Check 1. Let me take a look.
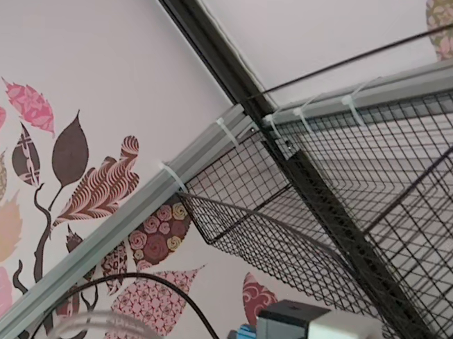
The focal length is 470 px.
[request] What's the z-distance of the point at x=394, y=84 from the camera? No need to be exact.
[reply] Approx. 44 centimetres
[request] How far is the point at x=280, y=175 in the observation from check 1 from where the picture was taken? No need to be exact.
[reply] Approx. 72 centimetres
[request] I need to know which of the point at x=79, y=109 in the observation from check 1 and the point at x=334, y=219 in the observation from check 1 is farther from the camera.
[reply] The point at x=334, y=219 in the observation from check 1
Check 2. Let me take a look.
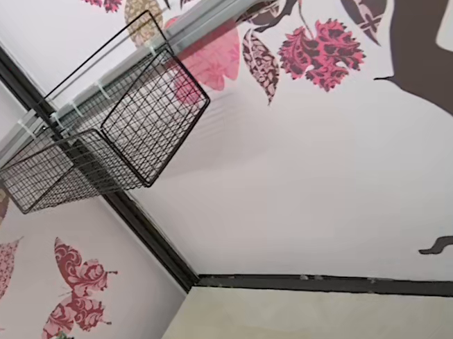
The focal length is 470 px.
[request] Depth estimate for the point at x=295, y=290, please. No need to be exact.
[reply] Approx. 81 centimetres
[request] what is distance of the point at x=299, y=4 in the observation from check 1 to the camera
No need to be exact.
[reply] Approx. 51 centimetres
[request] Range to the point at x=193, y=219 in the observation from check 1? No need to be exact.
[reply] Approx. 65 centimetres
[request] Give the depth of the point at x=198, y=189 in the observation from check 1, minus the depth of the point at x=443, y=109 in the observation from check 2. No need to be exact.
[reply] 12 centimetres
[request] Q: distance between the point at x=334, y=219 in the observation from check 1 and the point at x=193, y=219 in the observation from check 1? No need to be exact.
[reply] Approx. 21 centimetres
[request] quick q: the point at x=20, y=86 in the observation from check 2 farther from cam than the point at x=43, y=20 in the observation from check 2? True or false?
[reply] True
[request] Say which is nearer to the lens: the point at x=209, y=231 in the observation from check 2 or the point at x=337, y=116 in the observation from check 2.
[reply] The point at x=337, y=116 in the observation from check 2
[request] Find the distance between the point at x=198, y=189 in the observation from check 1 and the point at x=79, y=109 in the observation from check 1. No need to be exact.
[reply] Approx. 20 centimetres
